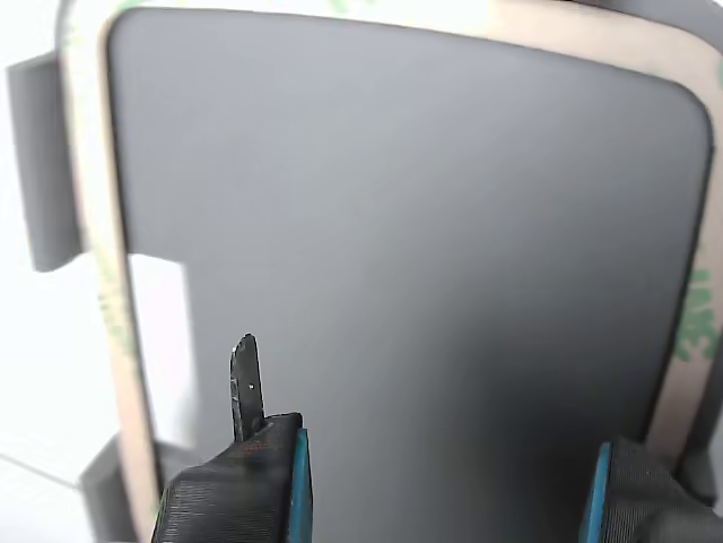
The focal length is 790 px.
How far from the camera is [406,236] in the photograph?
0.554 feet

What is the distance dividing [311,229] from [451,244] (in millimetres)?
31

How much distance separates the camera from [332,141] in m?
0.161

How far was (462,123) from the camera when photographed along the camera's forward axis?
15.2 cm

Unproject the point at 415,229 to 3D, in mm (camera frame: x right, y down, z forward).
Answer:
(9, -13, 167)

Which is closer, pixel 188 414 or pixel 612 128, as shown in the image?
pixel 612 128

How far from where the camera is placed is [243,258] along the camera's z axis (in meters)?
0.181

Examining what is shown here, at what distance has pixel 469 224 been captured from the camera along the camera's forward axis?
0.164m

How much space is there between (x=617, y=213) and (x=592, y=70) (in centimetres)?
3.1

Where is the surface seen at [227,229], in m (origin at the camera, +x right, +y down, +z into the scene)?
(-0.034, -0.014, 0.178)

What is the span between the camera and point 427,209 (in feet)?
0.539

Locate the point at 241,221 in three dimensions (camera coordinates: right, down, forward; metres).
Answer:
(-0.030, -0.016, 0.176)

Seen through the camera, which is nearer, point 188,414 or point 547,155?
point 547,155

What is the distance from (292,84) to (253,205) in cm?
3.1

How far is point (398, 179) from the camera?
16.2cm

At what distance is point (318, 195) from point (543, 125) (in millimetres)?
51

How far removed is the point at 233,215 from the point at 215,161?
0.014 m

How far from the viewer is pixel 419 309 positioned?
17.7 centimetres

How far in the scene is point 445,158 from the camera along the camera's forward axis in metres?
0.157
